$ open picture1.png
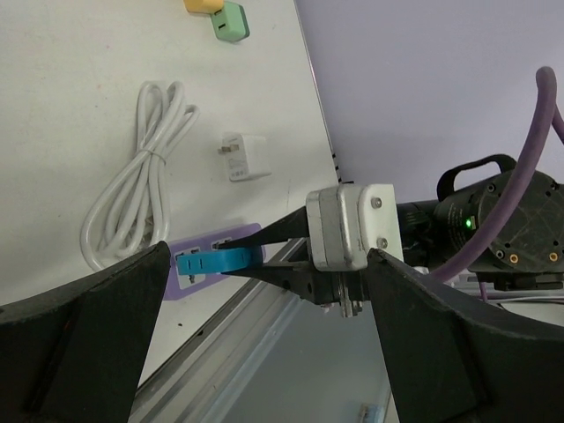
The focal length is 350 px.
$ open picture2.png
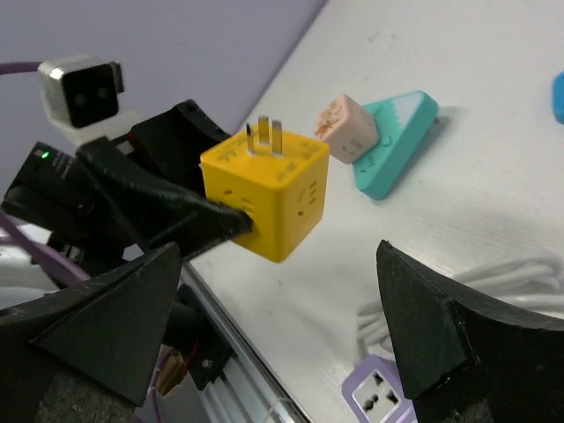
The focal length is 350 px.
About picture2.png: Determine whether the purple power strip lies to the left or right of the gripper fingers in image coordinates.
right
